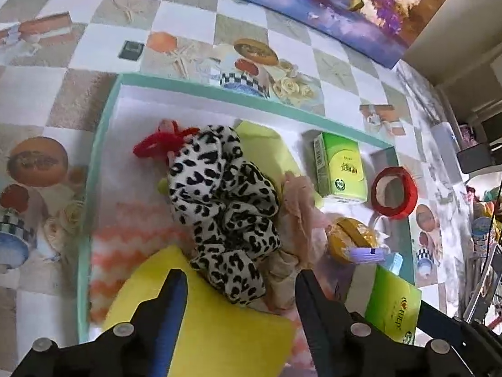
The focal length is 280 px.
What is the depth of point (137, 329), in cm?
7.9
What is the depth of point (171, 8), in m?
0.252
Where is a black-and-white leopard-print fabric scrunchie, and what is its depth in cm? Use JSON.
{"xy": [221, 195], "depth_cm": 14.8}
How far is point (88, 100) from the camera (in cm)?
19.5
